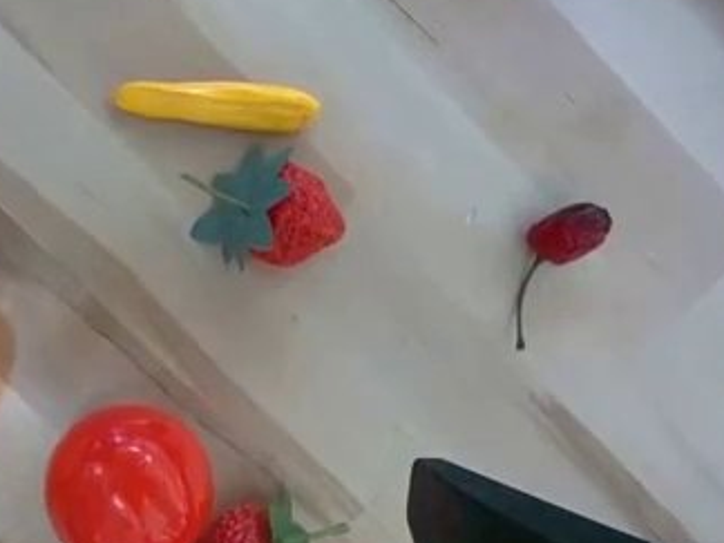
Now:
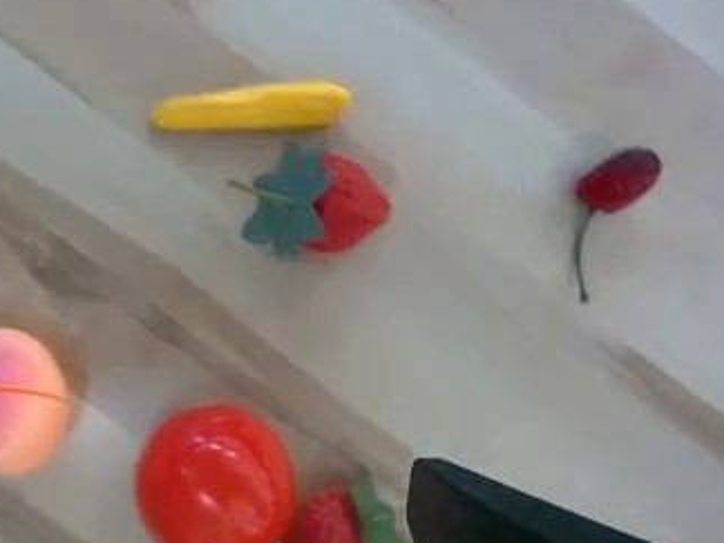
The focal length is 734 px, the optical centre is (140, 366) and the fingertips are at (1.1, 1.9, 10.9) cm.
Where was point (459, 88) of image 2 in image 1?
[428, 115]
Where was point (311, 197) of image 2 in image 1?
[267, 205]
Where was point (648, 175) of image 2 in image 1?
[598, 232]
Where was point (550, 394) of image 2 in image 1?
[475, 436]
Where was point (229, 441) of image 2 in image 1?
[149, 445]
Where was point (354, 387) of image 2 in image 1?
[285, 405]
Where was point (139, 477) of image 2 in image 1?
[52, 470]
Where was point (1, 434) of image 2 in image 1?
out of view
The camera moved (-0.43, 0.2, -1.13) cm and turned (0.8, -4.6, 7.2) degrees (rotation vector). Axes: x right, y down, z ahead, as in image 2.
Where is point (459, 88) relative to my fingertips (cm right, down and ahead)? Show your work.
In image 1: (428, 115)
Lens distortion: small
Corrected for the turn = (428, 115) rotated by (-0.8, 4.6, -7.2) degrees = (462, 79)
Parallax in y = 79 - 88 = -9 px, too small to triangulate
Estimated depth ≈ 24.9 cm
Right of the camera = (x - centre x) * depth / focal length = (459 - 140) * 24.9 / 734 = 10.8 cm
Down from the camera = (y - centre y) * depth / focal length = (88 - 366) * 24.9 / 734 = -9.4 cm
From the fingertips = (right, down, depth) - fingertips = (10.8, -9.4, 24.9) - (1.1, 1.9, 10.9) = (9.7, -11.3, 14.0) cm
Between the fingers? no
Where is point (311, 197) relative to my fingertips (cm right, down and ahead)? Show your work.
In image 1: (267, 205)
Lens distortion: small
Corrected for the turn = (267, 205) rotated by (-0.8, 4.6, -7.2) degrees = (307, 195)
Parallax in x = 307 - 311 = -4 px, too small to triangulate
Estimated depth ≈ 23.0 cm
Right of the camera = (x - centre x) * depth / focal length = (311 - 140) * 23.0 / 734 = 5.4 cm
Down from the camera = (y - centre y) * depth / focal length = (197 - 366) * 23.0 / 734 = -5.3 cm
From the fingertips = (right, down, depth) - fingertips = (5.4, -5.3, 23.0) - (1.1, 1.9, 10.9) = (4.3, -7.2, 12.1) cm
Between the fingers? no
